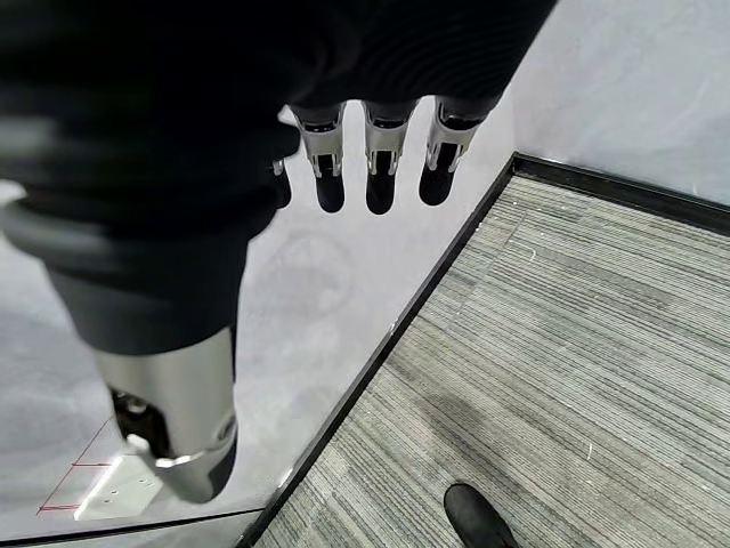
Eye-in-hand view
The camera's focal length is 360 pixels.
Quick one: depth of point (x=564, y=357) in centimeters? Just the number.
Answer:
62.2
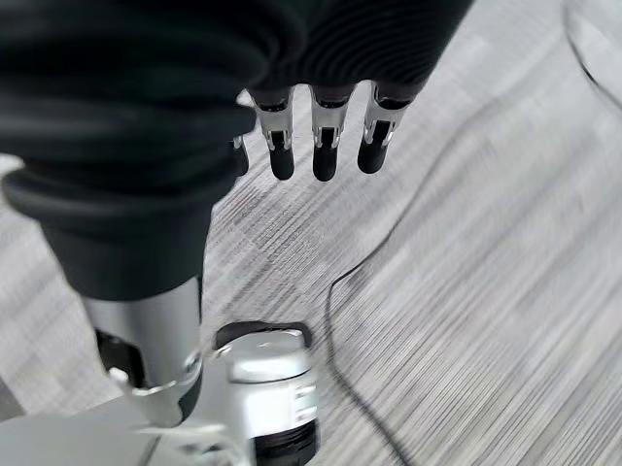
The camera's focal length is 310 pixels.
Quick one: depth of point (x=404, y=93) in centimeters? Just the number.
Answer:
9.2
